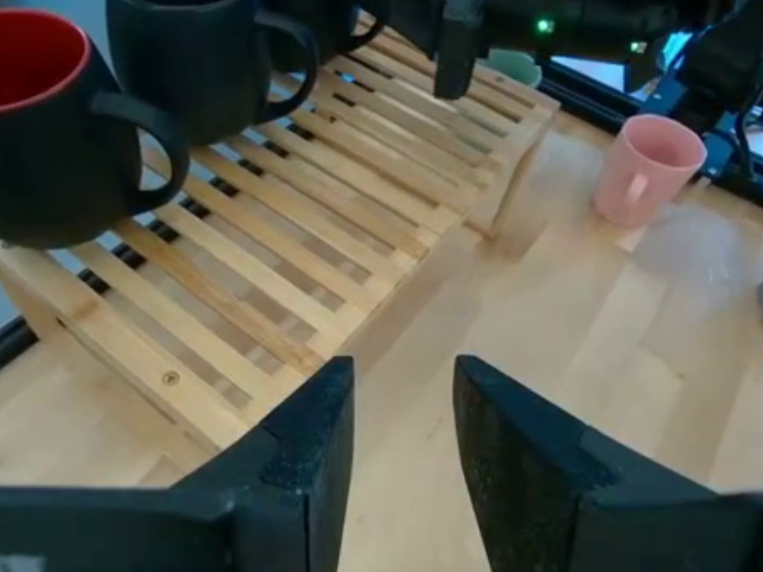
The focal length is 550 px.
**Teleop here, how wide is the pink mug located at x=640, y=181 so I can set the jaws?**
8.2 cm.

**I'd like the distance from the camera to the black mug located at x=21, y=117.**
24.2 cm.

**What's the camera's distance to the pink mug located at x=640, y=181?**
56.8 cm.

